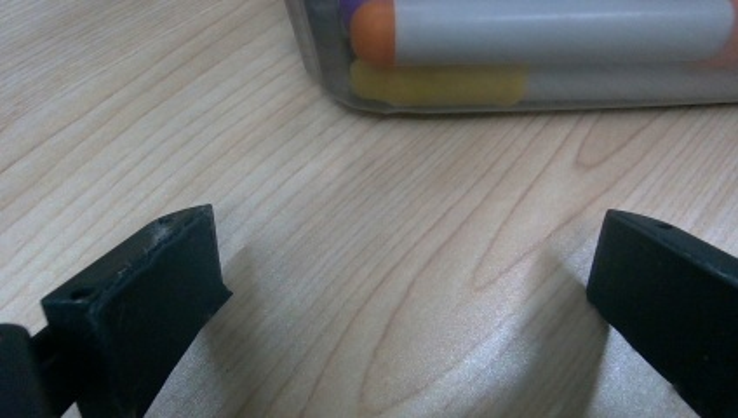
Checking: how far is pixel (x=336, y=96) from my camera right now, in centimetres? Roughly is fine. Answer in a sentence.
From where the picture was taken, pixel (x=336, y=96) is about 12cm away.
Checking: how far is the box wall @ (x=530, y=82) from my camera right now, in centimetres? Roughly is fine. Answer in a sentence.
From where the picture was taken, the box wall @ (x=530, y=82) is about 11cm away.
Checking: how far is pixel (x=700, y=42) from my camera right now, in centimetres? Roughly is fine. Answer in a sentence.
From where the picture was taken, pixel (x=700, y=42) is about 10cm away.
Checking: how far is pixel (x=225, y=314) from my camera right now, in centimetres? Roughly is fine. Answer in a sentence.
From where the picture was taken, pixel (x=225, y=314) is about 9cm away.
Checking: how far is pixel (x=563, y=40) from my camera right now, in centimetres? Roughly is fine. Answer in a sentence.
From where the picture was taken, pixel (x=563, y=40) is about 9cm away.
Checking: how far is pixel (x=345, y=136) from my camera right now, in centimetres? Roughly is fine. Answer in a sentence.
From where the picture was taken, pixel (x=345, y=136) is about 12cm away.
